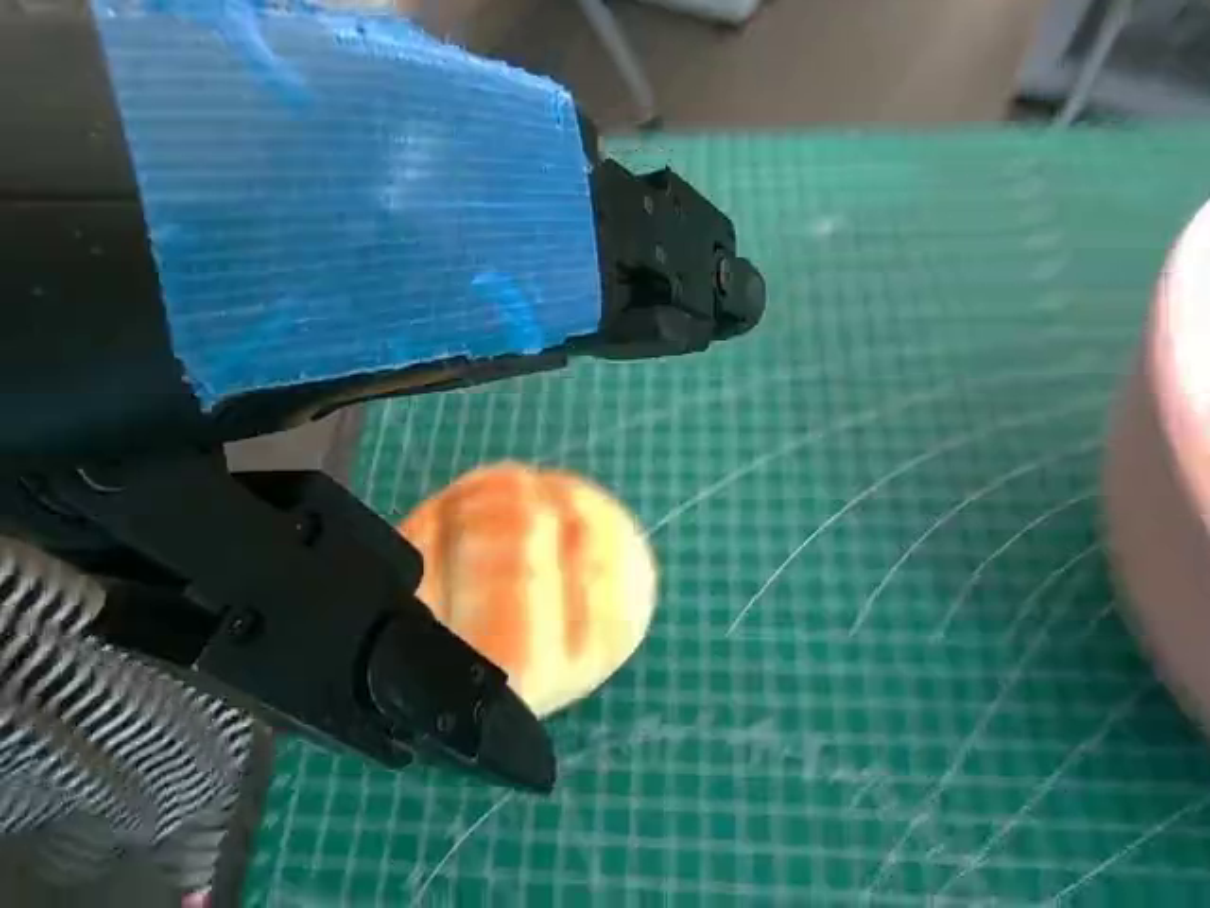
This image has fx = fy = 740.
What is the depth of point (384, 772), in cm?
21.6
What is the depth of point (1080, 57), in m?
1.25
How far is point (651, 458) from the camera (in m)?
0.27
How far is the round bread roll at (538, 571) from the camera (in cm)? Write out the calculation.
Actual span ≈ 7.2 cm
Endpoints: (452, 485), (626, 659)
Span in the image = √((626 − 452)² + (659 − 485)²) = 246 px
Depth = focal length × actual span ÷ span in the image = 740 × 7.2 ÷ 246 = 21.7 cm
